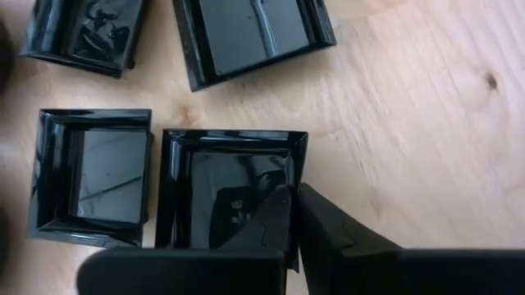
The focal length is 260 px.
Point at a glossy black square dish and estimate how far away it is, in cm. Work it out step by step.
Position in the image: (93, 142)
Opposite edges: (85, 243), (96, 110)
Span in pixels = √((96 − 85)² + (243 − 110)²) = 133 px
True span ≈ 6.4 cm
Distance from the camera = focal length × true span / span in pixels = 260 × 6.4 / 133 = 12.5 cm
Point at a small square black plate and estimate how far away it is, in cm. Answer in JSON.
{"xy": [83, 32], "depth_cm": 13.5}
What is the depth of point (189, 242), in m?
0.118
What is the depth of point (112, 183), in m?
0.130
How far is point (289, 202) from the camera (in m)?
0.084
